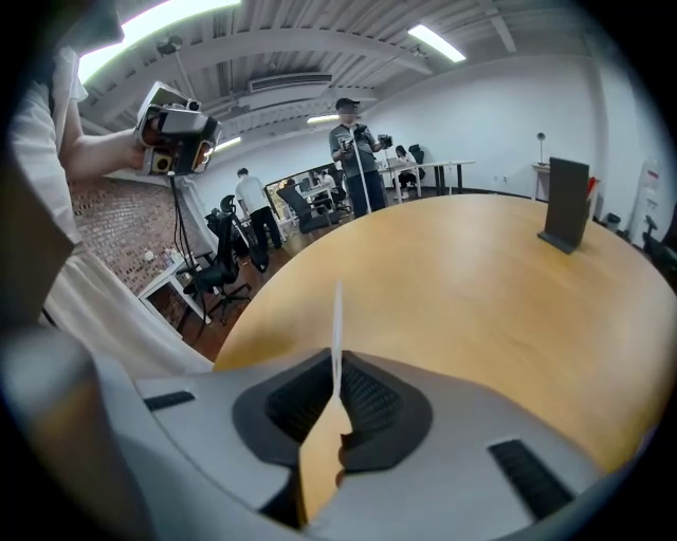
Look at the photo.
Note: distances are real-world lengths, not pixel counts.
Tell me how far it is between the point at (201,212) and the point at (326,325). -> 5.41 m
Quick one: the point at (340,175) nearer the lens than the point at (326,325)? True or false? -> false
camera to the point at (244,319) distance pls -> 0.27 m
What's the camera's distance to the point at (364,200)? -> 1.63 m
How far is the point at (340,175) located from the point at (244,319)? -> 3.97 m
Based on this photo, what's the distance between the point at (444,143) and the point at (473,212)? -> 3.96 m
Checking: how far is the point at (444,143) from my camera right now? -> 2.54 m
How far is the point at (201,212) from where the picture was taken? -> 3.60 m
